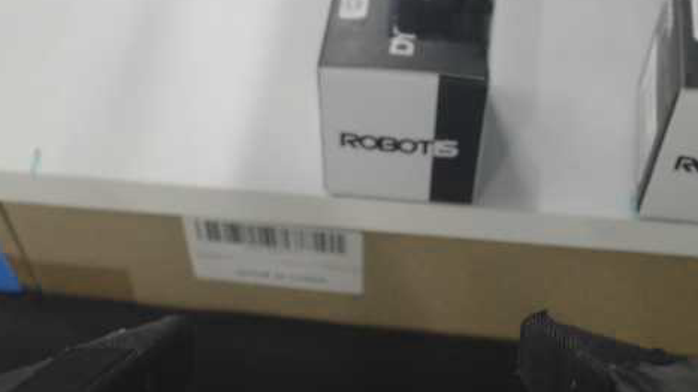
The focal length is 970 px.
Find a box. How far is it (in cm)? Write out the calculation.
Position in the image: (404, 62)
Opposite edges: (321, 64), (488, 78)
Size in the image = sqrt((488 - 321)^2 + (78 - 64)^2) = 168 px
Physical size: about 4.6 cm
Distance from the camera = focal length * physical size / size in the image = 970 * 4.6 / 168 = 26.6 cm
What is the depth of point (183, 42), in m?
0.355
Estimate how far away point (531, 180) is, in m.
0.316
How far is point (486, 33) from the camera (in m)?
0.275
